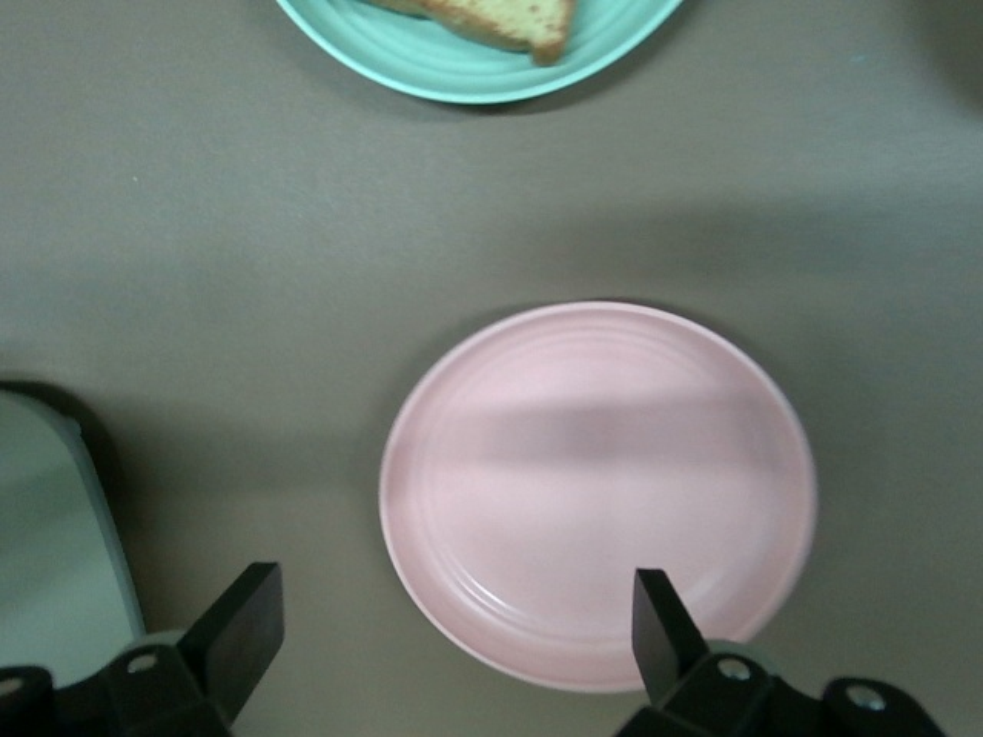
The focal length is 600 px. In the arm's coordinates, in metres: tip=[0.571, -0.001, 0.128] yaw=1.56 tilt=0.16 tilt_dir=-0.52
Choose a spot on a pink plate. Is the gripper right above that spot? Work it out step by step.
Pink plate: at (589, 444)
Where the gripper would land: (496, 440)
Gap right in the image: about 0.045 m
Gap up in the image: about -0.002 m
Image right, in the arm's axes = (cos(yaw), sin(yaw)) = (cos(1.56), sin(1.56)) = (0.011, 1.000)
Image up, in the arm's axes = (-sin(yaw), cos(yaw)) = (-1.000, 0.011)
Move = gap right * image right + gap up * image up = 0.045 * (0.011, 1.000) + (-0.002) * (-1.000, 0.011) = (0.002, 0.045) m
Target = tip + move = (0.571, -0.001) + (0.002, 0.045) = (0.573, 0.044) m
Distance to move = sqrt(0.002^2 + 0.045^2) = 0.045 m
Lined up (within 0.02 m)? 0.045 >= 0.02, so no
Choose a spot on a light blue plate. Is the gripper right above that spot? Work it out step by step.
Light blue plate: at (415, 57)
Where the gripper would land: (496, 440)
Gap right in the image: about -0.030 m
Gap up in the image: about 0.172 m
Image right, in the arm's axes = (cos(yaw), sin(yaw)) = (cos(1.56), sin(1.56)) = (0.011, 1.000)
Image up, in the arm's axes = (-sin(yaw), cos(yaw)) = (-1.000, 0.011)
Move = gap right * image right + gap up * image up = -0.030 * (0.011, 1.000) + 0.172 * (-1.000, 0.011) = (-0.172, -0.028) m
Target = tip + move = (0.571, -0.001) + (-0.172, -0.028) = (0.399, -0.029) m
Distance to move = sqrt((-0.172)^2 + (-0.028)^2) = 0.174 m
Lined up (within 0.02 m)? 0.174 >= 0.02, so no
